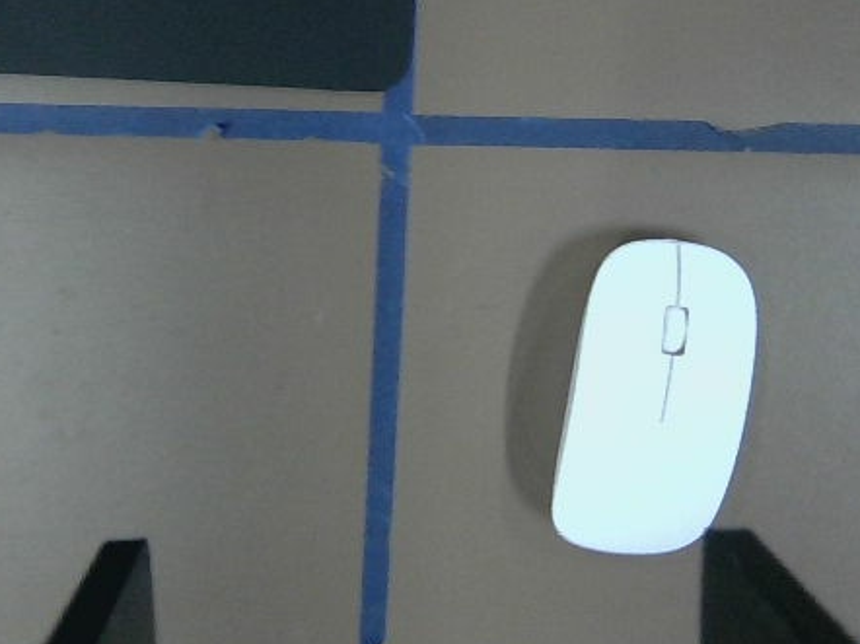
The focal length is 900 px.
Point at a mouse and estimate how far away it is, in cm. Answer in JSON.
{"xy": [654, 423], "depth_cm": 29.5}
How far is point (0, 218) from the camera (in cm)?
30.1
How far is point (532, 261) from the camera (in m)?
0.305
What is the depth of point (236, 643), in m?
0.336
